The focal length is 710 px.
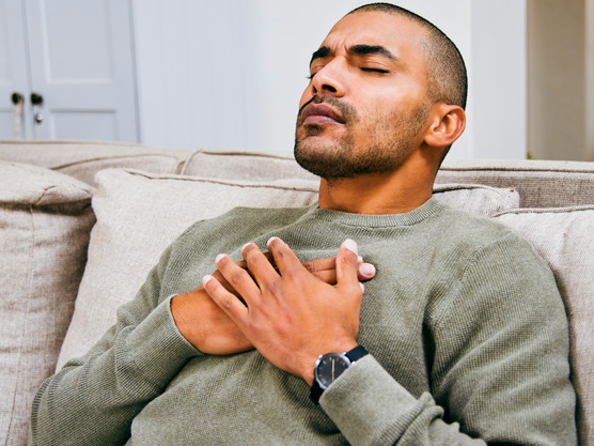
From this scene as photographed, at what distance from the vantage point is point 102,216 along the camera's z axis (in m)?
1.29

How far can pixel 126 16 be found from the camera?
9.14ft

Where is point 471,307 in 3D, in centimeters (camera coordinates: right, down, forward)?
(20, 10, 82)

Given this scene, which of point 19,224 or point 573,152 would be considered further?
point 573,152

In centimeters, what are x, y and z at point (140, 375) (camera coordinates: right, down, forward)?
(-20, 20, 93)

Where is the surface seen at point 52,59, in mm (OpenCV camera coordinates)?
(-1040, -696, 3039)

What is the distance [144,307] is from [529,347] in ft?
1.89

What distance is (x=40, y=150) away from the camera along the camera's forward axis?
1.78m

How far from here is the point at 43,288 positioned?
1.33 m

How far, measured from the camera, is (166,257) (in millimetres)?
1107

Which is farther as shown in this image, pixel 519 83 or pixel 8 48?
pixel 8 48

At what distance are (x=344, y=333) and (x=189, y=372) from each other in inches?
9.8

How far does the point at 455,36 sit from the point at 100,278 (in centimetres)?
152

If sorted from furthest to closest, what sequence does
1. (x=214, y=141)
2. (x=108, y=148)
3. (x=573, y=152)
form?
1. (x=573, y=152)
2. (x=214, y=141)
3. (x=108, y=148)

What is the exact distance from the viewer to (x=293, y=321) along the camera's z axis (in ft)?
2.65

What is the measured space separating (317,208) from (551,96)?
4.50 m

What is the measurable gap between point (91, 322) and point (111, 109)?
1861mm

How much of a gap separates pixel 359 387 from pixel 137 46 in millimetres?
2299

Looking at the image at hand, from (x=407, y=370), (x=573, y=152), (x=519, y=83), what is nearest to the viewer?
(x=407, y=370)

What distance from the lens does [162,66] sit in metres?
2.82

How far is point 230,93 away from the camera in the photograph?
9.42ft

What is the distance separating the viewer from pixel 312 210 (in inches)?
42.3

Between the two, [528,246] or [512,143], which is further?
[512,143]
